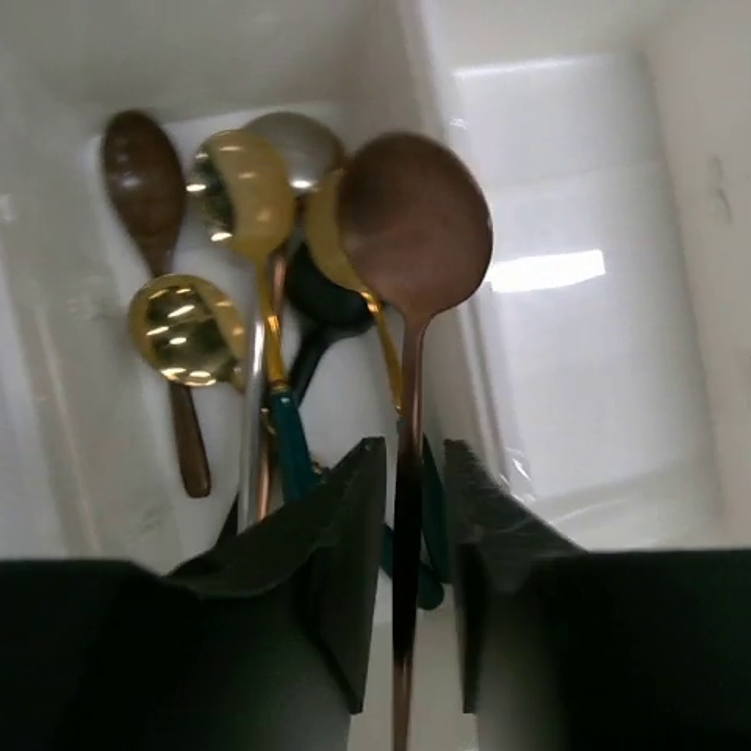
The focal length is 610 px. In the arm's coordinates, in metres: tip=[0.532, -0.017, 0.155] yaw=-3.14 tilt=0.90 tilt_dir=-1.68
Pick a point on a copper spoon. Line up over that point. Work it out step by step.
Copper spoon: pixel (143, 172)
Spot straight below the gripper: (381, 420)
Offset right in the image ≈ -0.097 m
Offset up in the image ≈ 0.101 m
Image right, in the arm's axes = (cos(yaw), sin(yaw)) = (cos(-3.14), sin(-3.14)) = (-1.000, -0.002)
Image up, in the arm's axes = (-sin(yaw), cos(yaw)) = (0.002, -1.000)
Move = offset right × image right + offset up × image up = -0.097 × (-1.000, -0.002) + 0.101 × (0.002, -1.000) = (0.097, -0.101) m
Target = tip + move = (0.532, -0.017) + (0.097, -0.101) = (0.629, -0.118) m
Distance to move = √(0.097² + (-0.101)²) = 0.140 m
Lined up to begin with (within 0.02 m)? 0.140 ≥ 0.02, so no
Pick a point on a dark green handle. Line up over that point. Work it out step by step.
Dark green handle: pixel (299, 477)
Spot straight below the gripper: (381, 420)
Offset right in the image ≈ -0.035 m
Offset up in the image ≈ -0.022 m
Image right, in the arm's axes = (cos(yaw), sin(yaw)) = (cos(-3.14), sin(-3.14)) = (-1.000, -0.002)
Image up, in the arm's axes = (-sin(yaw), cos(yaw)) = (0.002, -1.000)
Move = offset right × image right + offset up × image up = -0.035 × (-1.000, -0.002) + (-0.022) × (0.002, -1.000) = (0.035, 0.022) m
Target = tip + move = (0.532, -0.017) + (0.035, 0.022) = (0.567, 0.005) m
Distance to move = √(0.035² + 0.022²) = 0.041 m
Lined up to begin with (within 0.02 m)? 0.041 ≥ 0.02, so no
